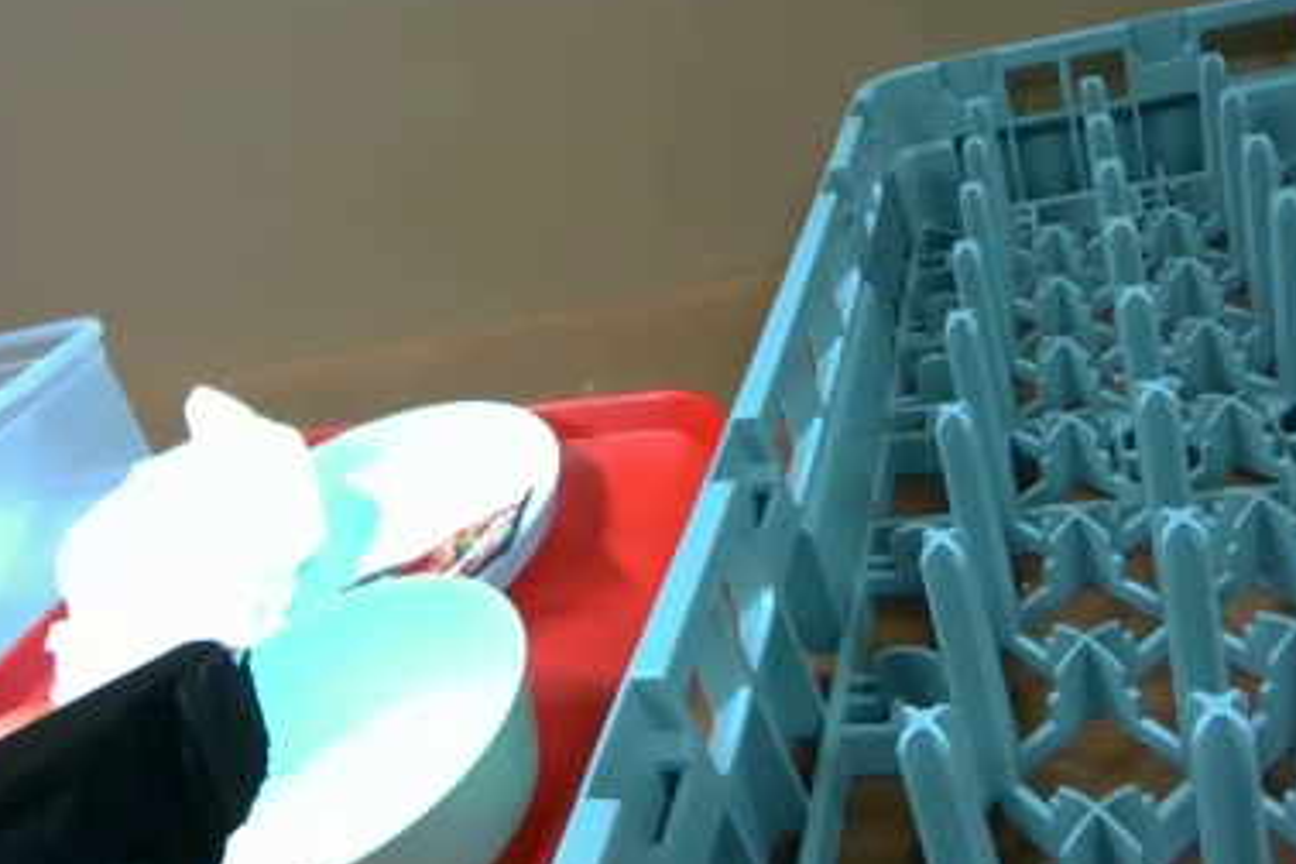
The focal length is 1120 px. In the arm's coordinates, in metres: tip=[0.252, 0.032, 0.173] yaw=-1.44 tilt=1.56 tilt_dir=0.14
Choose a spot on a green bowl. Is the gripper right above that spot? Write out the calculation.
Green bowl: pixel (392, 704)
Where the gripper would land: below the picture
Gap right in the picture ≈ -0.176 m
Gap up in the picture ≈ 0.201 m
Picture right, in the arm's axes = (cos(yaw), sin(yaw)) = (cos(-1.44), sin(-1.44)) = (0.130, -0.991)
Picture up, in the arm's axes = (-sin(yaw), cos(yaw)) = (0.991, 0.130)
Move = gap right * picture right + gap up * picture up = -0.176 * (0.130, -0.991) + 0.201 * (0.991, 0.130) = (0.176, 0.201) m
Goal = tip + move = (0.252, 0.032) + (0.176, 0.201) = (0.428, 0.233) m
Distance to move = sqrt(0.176^2 + 0.201^2) = 0.267 m
Lined up (within 0.02 m)? 0.267 >= 0.02, so no
